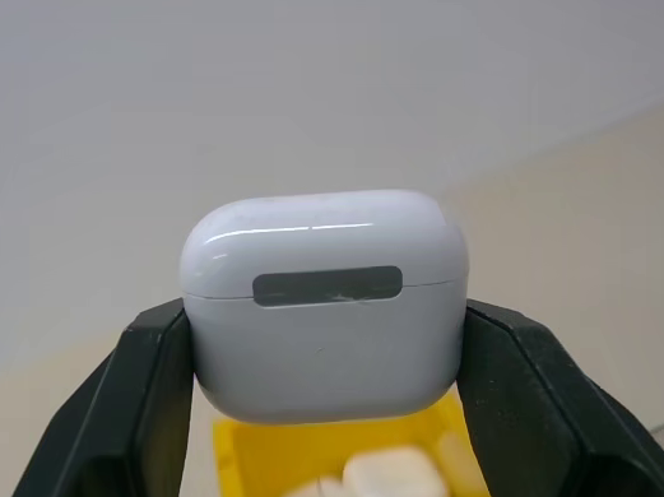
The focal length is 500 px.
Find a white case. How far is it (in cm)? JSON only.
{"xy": [326, 300], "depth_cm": 8.4}
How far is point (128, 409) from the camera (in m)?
0.063
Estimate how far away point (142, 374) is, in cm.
6.9
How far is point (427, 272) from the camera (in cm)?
8.2
